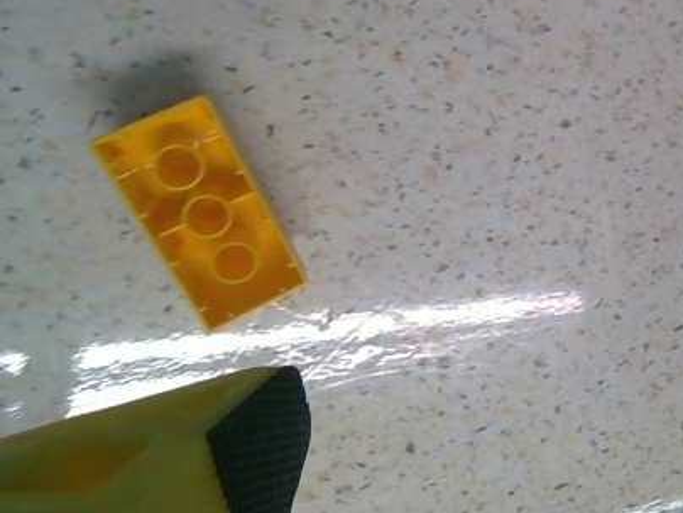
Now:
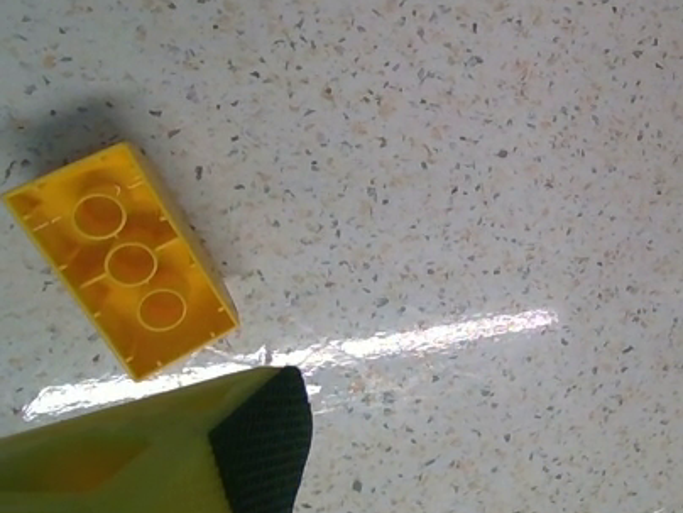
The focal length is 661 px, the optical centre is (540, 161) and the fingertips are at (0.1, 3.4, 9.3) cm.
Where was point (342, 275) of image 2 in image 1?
[404, 238]
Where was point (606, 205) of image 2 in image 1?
[665, 181]
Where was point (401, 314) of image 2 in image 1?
[460, 280]
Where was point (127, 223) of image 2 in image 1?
[204, 176]
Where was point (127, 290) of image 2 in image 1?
[203, 241]
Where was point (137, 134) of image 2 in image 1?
[213, 89]
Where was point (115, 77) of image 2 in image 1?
[194, 31]
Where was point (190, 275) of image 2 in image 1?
[261, 230]
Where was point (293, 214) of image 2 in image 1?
[359, 175]
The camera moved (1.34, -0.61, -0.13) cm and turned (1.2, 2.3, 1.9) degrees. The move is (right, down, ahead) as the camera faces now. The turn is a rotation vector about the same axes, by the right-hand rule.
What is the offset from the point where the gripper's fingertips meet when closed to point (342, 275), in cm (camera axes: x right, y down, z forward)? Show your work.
Match in image 1: (404, 238)
Lens distortion: small
Corrected for the turn = (404, 238) rotated by (-1.2, -2.3, -1.9) degrees = (379, 258)
Shift in x = 379 - 342 = 37 px
Pixels from centre = 379 - 540 = -161 px
Depth = (focal length · move right - pixels from centre · move ahead) / shift = (661 · 1.34 - (-161) · (-0.13)) / 37 = (885.74 - 20.93) / 37 = 864.81 / 37 = 23.4 cm
Right of the camera = (x - centre x) · depth / focal length = (342 - 540) · 23.4 / 661 = -7.0 cm
Down from the camera = (y - centre y) · depth / focal length = (275 - 161) · 23.4 / 661 = 4.0 cm
From the fingertips = (right, down, depth) - fingertips = (-7.0, 4.0, 23.4) - (0.1, 3.4, 9.3) = (-7.1, 0.6, 14.1) cm
Between the fingers? no
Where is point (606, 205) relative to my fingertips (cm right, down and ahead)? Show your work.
Match in image 1: (665, 181)
Lens distortion: small
Corrected for the turn = (665, 181) rotated by (-1.2, -2.3, -1.9) degrees = (639, 191)
Shift in x = 639 - 606 = 33 px
Pixels from centre = 639 - 540 = 99 px
Depth = (focal length · move right - pixels from centre · move ahead) / shift = (661 · 1.34 - 99 · (-0.13)) / 33 = (885.74 - (-12.87)) / 33 = 898.61 / 33 = 27.2 cm
Right of the camera = (x - centre x) · depth / focal length = (606 - 540) · 27.2 / 661 = 2.7 cm
Down from the camera = (y - centre y) · depth / focal length = (205 - 161) · 27.2 / 661 = 1.8 cm
From the fingertips = (right, down, depth) - fingertips = (2.7, 1.8, 27.2) - (0.1, 3.4, 9.3) = (2.6, -1.6, 17.9) cm
Between the fingers? no
